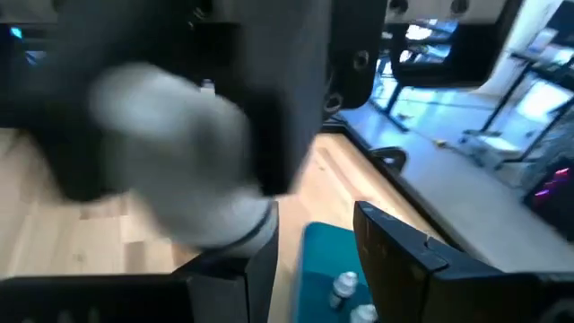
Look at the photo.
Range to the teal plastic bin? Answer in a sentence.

Judging by eye, the teal plastic bin is 0.313 metres from the camera.

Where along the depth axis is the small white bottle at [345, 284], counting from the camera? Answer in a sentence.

Measured from the camera, the small white bottle at [345, 284] is 0.279 metres away.

